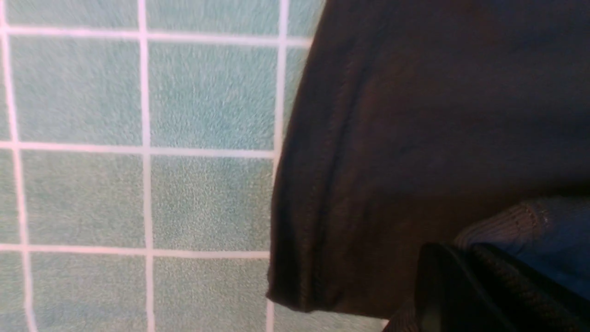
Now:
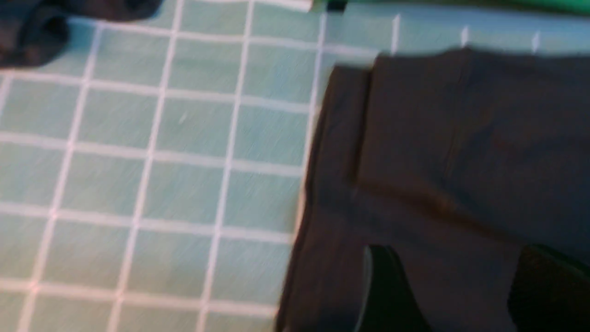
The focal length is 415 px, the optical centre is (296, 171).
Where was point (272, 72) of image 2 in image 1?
out of view
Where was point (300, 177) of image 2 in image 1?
out of view
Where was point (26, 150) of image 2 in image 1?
out of view
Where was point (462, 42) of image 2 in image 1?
out of view
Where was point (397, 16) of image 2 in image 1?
out of view
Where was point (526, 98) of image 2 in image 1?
out of view
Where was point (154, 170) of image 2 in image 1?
out of view
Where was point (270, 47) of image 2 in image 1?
out of view
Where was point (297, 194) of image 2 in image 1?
out of view
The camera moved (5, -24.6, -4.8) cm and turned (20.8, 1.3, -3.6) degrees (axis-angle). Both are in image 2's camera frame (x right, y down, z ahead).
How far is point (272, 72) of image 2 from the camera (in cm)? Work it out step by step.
Match in image 1: out of view, so can't triangulate
Depth ≈ 26.4 cm
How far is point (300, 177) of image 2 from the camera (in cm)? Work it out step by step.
Match in image 1: out of view, so can't triangulate
Depth ≈ 25.2 cm
